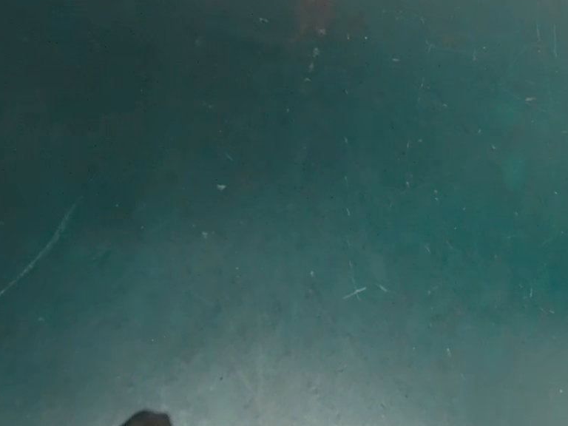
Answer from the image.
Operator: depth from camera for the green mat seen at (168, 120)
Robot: about 6.6 in
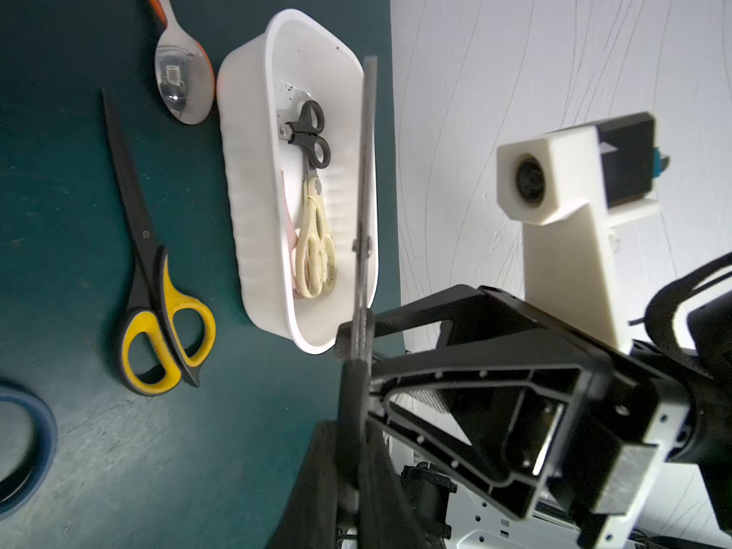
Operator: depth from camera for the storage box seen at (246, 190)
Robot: about 8.3 in
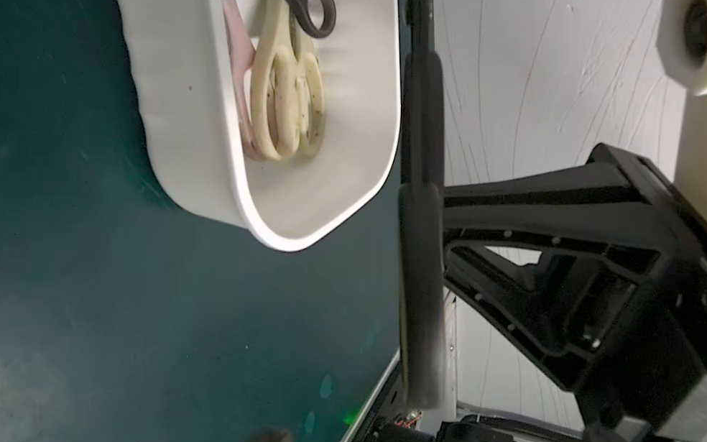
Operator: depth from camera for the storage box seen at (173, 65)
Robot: about 8.0 in
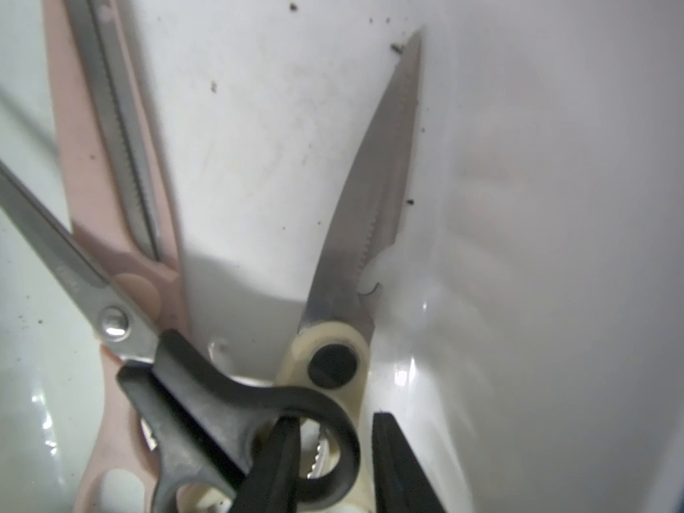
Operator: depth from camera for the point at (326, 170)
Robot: about 3.7 in
